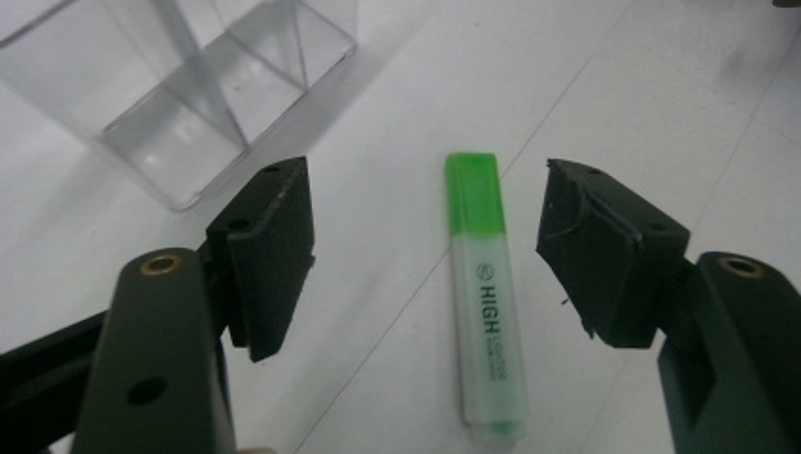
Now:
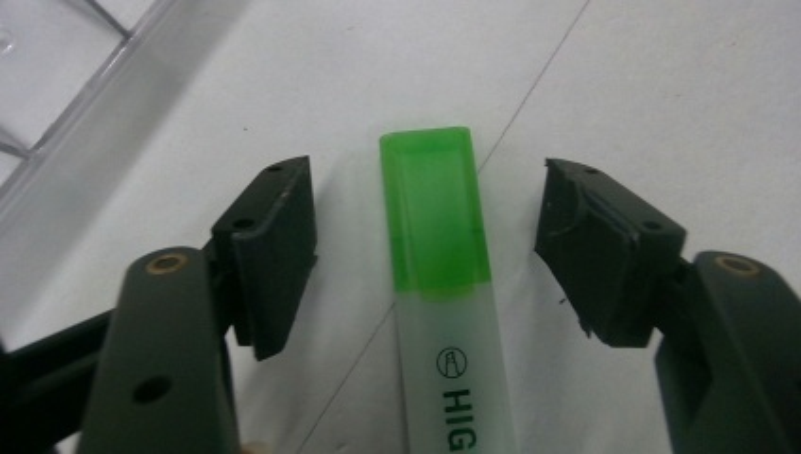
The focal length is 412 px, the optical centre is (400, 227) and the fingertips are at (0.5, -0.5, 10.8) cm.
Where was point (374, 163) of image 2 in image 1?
[438, 171]
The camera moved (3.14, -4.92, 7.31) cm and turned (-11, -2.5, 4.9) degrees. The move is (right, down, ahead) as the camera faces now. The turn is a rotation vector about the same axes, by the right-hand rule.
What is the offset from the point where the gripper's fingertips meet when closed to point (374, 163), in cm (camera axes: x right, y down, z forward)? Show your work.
Same point in image 1: (438, 171)
Lens distortion: small
Corrected for the turn = (438, 171) rotated by (11, 2.5, -4.9) degrees = (450, 83)
Shift in y = 83 - 163 = -80 px
Pixels from centre = 83 - 227 = -144 px
Depth = (focal length × move down - pixels from centre × move ahead) / shift = (412 × (-4.92) - (-144) × 7.31) / (-80) = (-2027.04 - (-1052.64)) / (-80) = -974.4 / (-80) = 12.2 cm
Right of the camera = (x - centre x) × depth / focal length = (374 - 400) × 12.2 / 412 = -0.8 cm
Down from the camera = (y - centre y) × depth / focal length = (163 - 227) × 12.2 / 412 = -1.9 cm
Offset = (right, down, depth) - fingertips = (-0.8, -1.9, 12.2) - (0.5, -0.5, 10.8) = (-1.3, -1.4, 1.4) cm
If I closed now, would that point be between the fingertips? no
